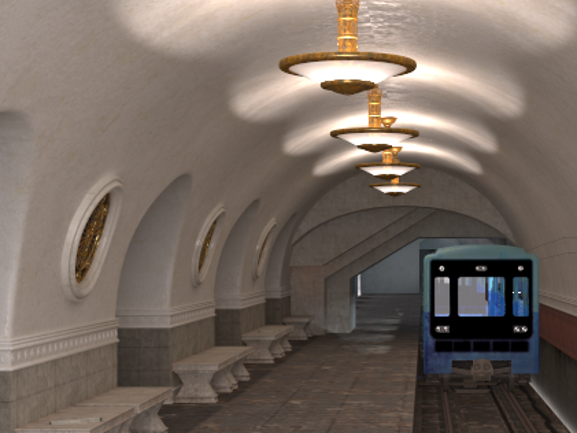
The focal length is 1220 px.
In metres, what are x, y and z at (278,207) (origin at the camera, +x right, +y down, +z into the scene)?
(-0.17, -0.17, 23.15)

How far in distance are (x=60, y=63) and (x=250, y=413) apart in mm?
7175

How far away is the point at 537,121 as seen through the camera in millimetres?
13431

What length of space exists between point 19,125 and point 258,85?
4598 millimetres

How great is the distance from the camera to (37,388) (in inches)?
411

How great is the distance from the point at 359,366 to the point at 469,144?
4286 mm

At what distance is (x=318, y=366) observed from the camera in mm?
20959

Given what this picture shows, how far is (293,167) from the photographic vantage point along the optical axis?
68.2ft

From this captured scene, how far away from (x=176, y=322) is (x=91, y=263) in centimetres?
446

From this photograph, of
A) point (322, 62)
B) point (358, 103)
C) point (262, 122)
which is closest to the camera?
point (322, 62)

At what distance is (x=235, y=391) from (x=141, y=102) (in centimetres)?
736

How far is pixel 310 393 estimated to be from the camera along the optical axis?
16679 mm

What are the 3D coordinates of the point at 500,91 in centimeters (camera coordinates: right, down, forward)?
(231, -137, 1312)

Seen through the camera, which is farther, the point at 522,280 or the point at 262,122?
the point at 522,280

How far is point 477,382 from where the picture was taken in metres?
26.9

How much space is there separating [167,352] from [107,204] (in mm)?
4449

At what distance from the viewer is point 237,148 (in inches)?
616

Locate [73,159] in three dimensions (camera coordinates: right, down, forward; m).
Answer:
(-1.75, -0.46, 10.11)

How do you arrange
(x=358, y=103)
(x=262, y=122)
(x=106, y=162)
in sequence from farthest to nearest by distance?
(x=358, y=103) > (x=262, y=122) > (x=106, y=162)

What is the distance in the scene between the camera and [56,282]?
35.7 feet

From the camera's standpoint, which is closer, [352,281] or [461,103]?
[461,103]

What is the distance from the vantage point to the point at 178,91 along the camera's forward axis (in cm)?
1126

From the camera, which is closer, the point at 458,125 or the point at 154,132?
the point at 154,132
